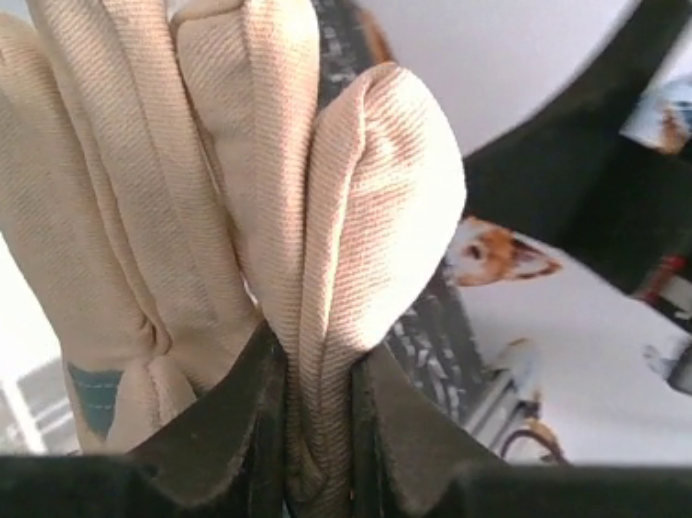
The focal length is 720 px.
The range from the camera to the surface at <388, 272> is 0.12 meters.
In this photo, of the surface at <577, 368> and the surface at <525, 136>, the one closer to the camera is the surface at <525, 136>.
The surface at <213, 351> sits 0.14 meters from the camera.
